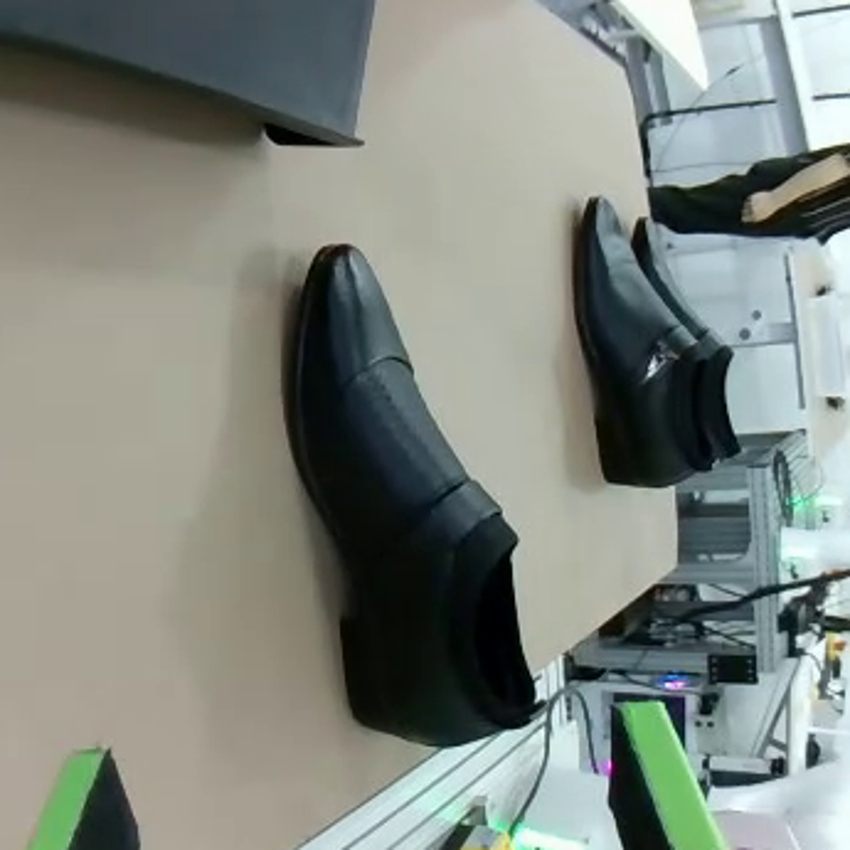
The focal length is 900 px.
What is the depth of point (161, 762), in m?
0.38
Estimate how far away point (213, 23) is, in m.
0.31
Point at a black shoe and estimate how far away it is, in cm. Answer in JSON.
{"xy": [432, 641], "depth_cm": 43.3}
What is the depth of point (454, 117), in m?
0.60
